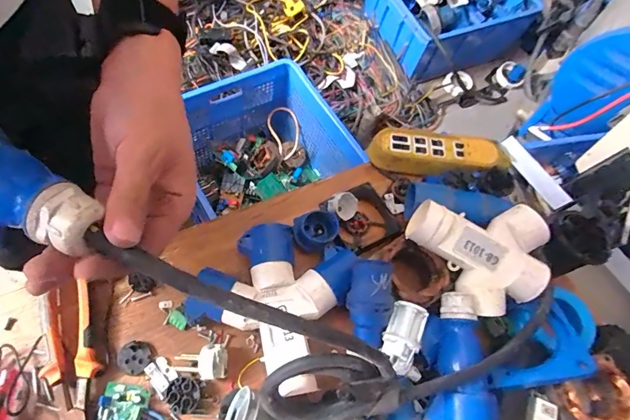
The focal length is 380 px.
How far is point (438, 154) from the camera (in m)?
0.518
